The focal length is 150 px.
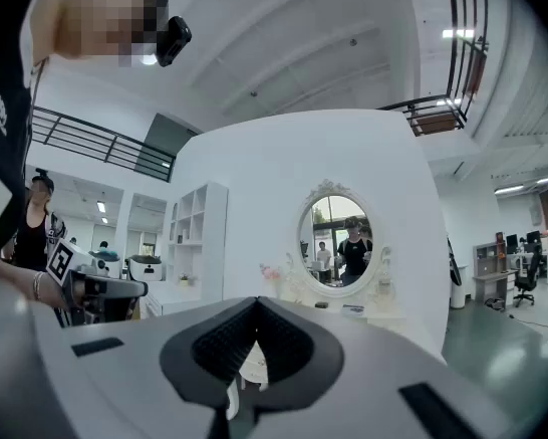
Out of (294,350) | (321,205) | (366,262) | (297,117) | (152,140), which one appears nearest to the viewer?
(294,350)

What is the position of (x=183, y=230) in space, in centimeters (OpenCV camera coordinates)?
(-113.2, 13.5, 169.8)

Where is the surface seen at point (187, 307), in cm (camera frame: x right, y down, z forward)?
(-70.6, 73.2, 102.2)

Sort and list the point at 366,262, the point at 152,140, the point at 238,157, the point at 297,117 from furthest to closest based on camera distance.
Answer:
1. the point at 152,140
2. the point at 238,157
3. the point at 297,117
4. the point at 366,262

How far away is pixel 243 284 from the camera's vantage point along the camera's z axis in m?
1.23

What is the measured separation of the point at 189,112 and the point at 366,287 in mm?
5343

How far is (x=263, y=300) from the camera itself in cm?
10.2

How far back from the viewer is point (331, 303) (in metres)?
0.79

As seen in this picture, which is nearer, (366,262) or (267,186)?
(366,262)

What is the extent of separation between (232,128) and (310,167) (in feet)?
4.90

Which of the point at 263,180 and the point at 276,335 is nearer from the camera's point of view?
the point at 276,335

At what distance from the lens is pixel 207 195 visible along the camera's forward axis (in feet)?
4.58

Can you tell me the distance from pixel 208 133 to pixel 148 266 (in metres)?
2.52

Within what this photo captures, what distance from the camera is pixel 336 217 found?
0.93 meters

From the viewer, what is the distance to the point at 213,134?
2233mm

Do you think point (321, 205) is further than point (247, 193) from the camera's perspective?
No

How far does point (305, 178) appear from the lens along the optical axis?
1095 millimetres

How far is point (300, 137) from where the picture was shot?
119.4 cm

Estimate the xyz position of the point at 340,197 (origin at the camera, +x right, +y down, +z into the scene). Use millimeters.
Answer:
(428, -142, 935)

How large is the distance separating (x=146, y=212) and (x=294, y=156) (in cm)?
442.1

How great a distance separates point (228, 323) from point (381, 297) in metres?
0.83

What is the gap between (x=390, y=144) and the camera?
79.0 cm

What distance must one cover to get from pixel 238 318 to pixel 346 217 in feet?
3.07
